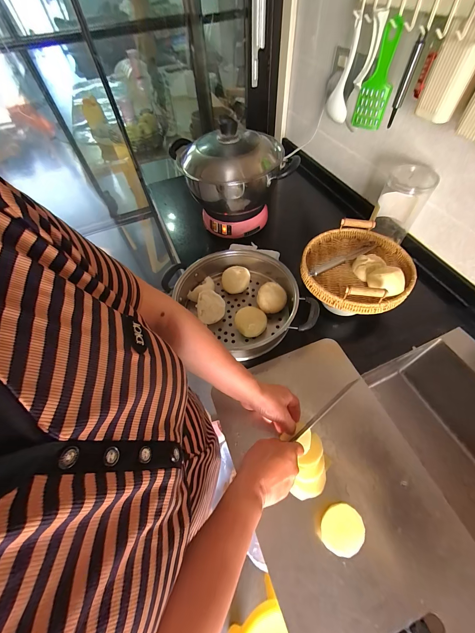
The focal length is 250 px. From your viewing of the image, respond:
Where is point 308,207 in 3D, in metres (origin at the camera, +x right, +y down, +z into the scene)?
(0.296, -0.448, 1.006)

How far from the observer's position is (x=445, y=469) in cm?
54.7

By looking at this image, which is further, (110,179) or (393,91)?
(110,179)

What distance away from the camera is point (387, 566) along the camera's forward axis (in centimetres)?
35.6

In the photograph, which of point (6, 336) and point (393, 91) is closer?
point (6, 336)

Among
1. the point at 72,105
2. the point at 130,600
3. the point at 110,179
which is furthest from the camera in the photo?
the point at 110,179

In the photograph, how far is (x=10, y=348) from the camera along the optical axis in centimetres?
14.1

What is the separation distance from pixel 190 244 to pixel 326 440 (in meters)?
0.996

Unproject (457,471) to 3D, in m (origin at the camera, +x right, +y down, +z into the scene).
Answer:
(0.485, 0.340, 0.539)

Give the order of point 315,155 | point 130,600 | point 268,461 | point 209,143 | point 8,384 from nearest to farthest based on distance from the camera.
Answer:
point 8,384
point 130,600
point 268,461
point 209,143
point 315,155

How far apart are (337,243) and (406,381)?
1.321 feet

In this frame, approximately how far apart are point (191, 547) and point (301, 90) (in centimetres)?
118.7

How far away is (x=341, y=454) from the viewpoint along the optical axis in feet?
1.444

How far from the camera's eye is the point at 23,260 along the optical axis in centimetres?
16.6

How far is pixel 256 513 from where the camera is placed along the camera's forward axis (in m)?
0.289

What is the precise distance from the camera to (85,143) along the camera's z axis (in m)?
1.278

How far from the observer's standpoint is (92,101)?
1239 millimetres

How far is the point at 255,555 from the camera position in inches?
16.79

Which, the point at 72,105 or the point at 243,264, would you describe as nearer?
the point at 243,264

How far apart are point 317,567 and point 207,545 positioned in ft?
0.690

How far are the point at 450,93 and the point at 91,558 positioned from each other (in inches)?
29.97

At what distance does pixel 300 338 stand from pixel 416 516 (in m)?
0.397

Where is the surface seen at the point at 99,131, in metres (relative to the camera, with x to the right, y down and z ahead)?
(-0.701, -0.947, 1.261)
